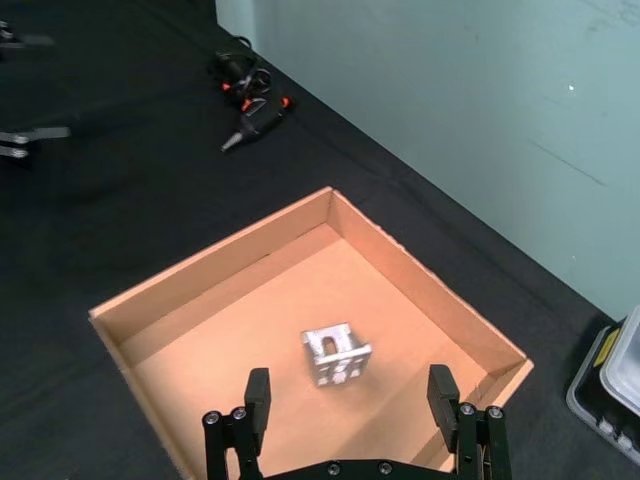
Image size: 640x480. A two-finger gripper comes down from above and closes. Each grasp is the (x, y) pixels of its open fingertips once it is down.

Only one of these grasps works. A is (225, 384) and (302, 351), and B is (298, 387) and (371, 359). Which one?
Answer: B

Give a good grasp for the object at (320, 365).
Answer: [[339, 402], [340, 342]]

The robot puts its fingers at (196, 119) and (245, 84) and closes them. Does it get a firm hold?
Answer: No

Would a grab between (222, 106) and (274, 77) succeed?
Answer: Yes

